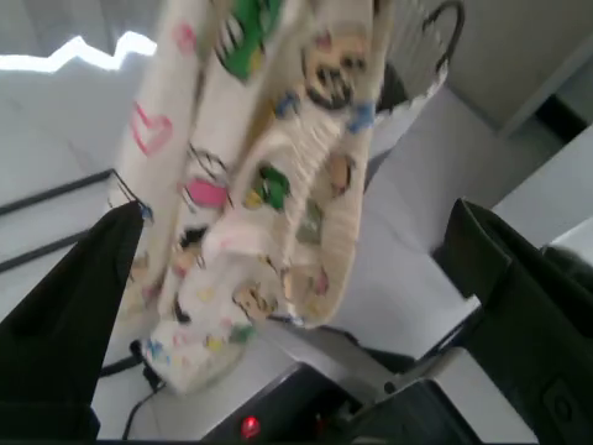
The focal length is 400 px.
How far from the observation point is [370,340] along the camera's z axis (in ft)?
3.198

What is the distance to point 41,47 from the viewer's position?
1.145m

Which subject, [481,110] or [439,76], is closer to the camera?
[439,76]

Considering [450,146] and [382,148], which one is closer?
[382,148]

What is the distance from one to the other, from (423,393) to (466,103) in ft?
4.377

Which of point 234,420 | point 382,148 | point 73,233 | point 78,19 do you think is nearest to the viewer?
point 234,420

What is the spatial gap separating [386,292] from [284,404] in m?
0.525

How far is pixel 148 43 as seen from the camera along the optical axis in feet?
4.135

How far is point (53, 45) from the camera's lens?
116.0cm

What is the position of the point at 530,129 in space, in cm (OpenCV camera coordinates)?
(81.7, -32.8, 147.1)

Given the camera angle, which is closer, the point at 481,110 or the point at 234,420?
the point at 234,420

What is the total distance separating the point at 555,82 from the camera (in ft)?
4.165

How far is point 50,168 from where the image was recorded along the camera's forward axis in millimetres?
978

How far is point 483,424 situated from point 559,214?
0.587m

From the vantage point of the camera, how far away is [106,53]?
1198mm

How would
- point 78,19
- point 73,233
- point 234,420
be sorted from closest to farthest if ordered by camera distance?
point 234,420
point 73,233
point 78,19

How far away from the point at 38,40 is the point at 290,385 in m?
1.246

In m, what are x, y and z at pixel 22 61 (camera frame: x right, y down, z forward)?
(-0.812, -0.480, 1.105)

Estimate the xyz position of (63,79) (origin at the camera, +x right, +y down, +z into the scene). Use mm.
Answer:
(-689, -423, 1115)

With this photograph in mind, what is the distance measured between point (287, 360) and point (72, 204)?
68.5cm

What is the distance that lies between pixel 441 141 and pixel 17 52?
1350 mm

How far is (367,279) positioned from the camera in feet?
3.430

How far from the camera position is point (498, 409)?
1.271ft
